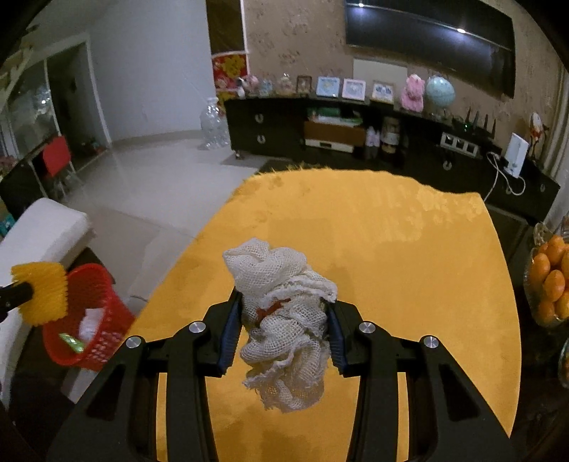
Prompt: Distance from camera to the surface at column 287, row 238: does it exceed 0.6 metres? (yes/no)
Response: no

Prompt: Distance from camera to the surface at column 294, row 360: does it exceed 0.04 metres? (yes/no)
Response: yes

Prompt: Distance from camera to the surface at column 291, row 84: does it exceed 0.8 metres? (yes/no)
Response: yes

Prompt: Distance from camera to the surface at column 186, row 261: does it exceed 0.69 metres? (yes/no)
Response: no

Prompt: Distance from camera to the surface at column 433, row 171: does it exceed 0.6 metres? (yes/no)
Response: yes

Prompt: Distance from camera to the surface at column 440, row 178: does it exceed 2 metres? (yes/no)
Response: no

